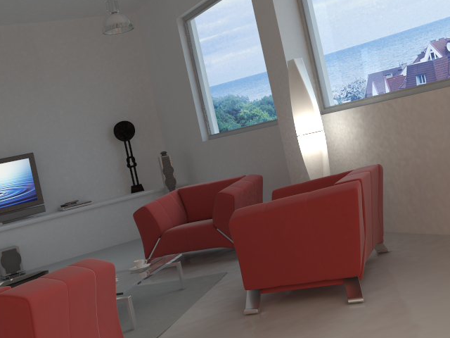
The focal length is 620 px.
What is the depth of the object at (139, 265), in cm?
505.3
